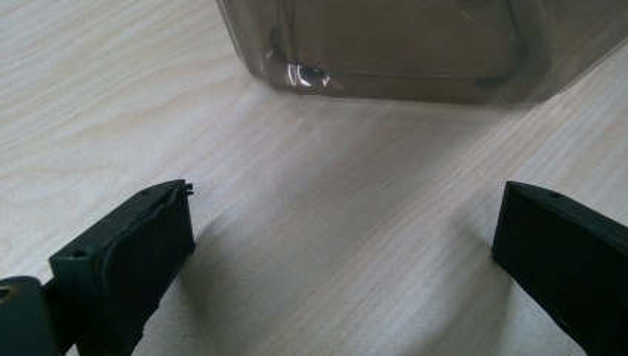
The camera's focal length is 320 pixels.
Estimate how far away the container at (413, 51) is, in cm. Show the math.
Actual size ~ 15.4 cm
Edges: (237, 54), (605, 54)
Apparent size = 605 - 237 = 368 px
Depth = focal length * actual size / apparent size = 320 * 15.4 / 368 = 13.4 cm
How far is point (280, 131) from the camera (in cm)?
11.7
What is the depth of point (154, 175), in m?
0.109
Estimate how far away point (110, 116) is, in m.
0.120
